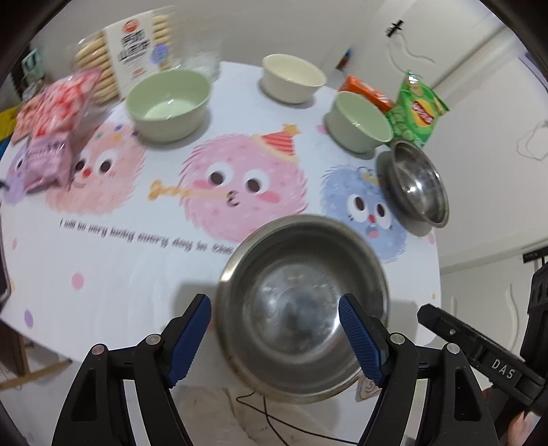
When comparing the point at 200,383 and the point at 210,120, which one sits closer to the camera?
the point at 200,383

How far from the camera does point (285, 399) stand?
14.6 cm

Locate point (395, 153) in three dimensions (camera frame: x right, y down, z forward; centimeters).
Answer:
(22.5, -16.3, 32.4)

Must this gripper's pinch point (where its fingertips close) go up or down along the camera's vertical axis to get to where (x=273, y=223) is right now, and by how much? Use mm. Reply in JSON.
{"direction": "up", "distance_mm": 49}

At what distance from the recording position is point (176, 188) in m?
0.221

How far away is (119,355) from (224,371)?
154mm

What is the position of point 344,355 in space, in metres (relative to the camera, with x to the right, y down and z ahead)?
(0.075, 0.125, 0.198)

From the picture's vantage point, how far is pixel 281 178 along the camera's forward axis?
0.871 feet

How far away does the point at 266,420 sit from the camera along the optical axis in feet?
1.225

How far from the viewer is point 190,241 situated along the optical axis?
212 millimetres

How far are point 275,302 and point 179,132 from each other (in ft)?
0.760

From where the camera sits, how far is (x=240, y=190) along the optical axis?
24.4cm

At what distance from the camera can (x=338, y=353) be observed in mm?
202

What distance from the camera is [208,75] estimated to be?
26.4 cm

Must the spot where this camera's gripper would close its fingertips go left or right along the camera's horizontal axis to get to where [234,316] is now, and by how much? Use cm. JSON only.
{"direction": "left", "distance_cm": 3.6}

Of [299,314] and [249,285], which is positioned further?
[299,314]

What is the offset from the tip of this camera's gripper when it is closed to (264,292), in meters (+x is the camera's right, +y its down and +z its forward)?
(-0.012, 0.020, 0.090)

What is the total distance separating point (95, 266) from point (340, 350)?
0.949 ft

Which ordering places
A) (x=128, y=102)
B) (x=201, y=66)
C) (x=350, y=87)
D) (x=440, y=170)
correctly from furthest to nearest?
(x=440, y=170) > (x=350, y=87) > (x=201, y=66) > (x=128, y=102)

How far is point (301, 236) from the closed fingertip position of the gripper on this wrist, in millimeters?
92

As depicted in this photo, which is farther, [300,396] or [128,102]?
[128,102]

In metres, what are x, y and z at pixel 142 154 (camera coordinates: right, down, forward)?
(-0.171, -0.111, 0.216)

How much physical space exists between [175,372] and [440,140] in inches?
55.46

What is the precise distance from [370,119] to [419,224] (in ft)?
0.721

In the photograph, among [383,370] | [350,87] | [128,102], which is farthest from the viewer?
[350,87]

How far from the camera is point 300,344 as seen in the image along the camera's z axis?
8.46 inches

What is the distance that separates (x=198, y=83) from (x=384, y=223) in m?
0.349
